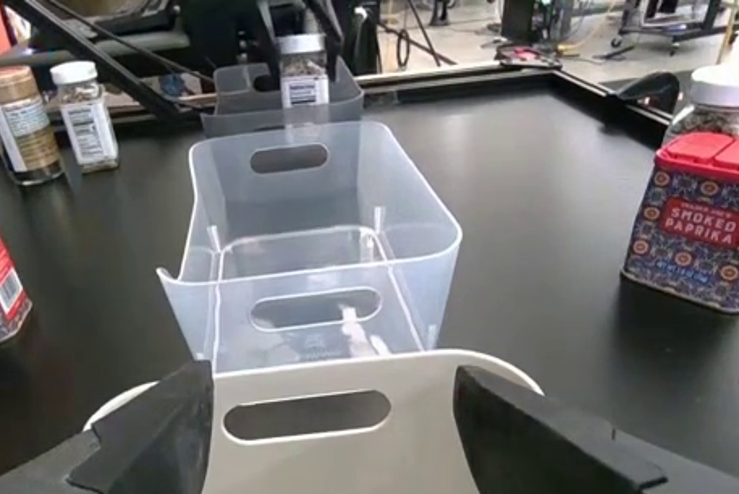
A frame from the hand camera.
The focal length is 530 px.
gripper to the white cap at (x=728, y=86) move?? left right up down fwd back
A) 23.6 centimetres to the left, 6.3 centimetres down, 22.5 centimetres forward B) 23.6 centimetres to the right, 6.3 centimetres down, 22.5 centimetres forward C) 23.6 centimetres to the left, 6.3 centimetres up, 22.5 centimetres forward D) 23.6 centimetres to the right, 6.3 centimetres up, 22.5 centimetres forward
D) 23.6 centimetres to the right, 6.3 centimetres up, 22.5 centimetres forward

